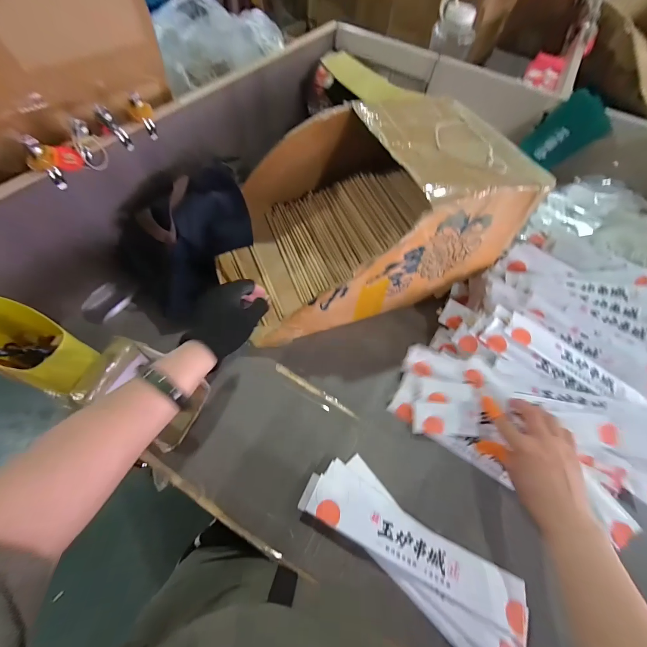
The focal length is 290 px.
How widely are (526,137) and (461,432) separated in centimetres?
69.0

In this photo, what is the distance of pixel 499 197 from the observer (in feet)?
1.322

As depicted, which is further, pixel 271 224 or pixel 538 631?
pixel 271 224

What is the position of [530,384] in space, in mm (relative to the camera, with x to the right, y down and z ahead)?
(320, 94, 454)

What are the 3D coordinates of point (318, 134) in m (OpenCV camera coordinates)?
(-0.008, -0.331, 0.514)

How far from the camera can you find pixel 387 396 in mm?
461

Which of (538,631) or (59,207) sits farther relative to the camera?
(59,207)

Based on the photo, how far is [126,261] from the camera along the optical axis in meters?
0.502

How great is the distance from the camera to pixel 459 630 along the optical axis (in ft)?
1.089

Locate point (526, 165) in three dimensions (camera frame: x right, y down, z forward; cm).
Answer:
(29.6, -23.1, 42.8)

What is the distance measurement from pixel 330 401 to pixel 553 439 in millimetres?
288

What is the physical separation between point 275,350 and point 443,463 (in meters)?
0.314

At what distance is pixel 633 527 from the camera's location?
363 mm

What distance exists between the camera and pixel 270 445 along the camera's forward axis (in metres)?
0.416

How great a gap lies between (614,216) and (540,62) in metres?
0.586

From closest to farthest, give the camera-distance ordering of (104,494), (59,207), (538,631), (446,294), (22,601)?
(22,601) → (104,494) → (538,631) → (59,207) → (446,294)

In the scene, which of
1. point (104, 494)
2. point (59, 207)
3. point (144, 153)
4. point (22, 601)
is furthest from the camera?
point (144, 153)

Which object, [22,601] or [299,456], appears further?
[299,456]

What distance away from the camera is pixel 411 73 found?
0.701 metres

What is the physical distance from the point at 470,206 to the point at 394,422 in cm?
32.9

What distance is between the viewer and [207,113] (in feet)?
1.772

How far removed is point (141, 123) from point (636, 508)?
3.018ft

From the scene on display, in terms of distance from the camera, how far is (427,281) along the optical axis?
51.9cm
